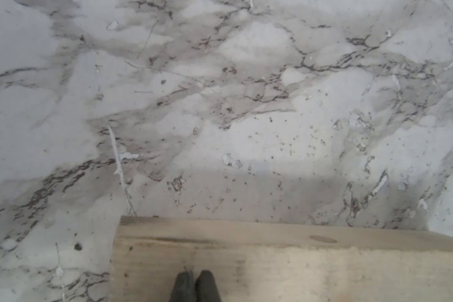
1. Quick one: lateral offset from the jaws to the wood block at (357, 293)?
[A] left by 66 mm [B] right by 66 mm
B
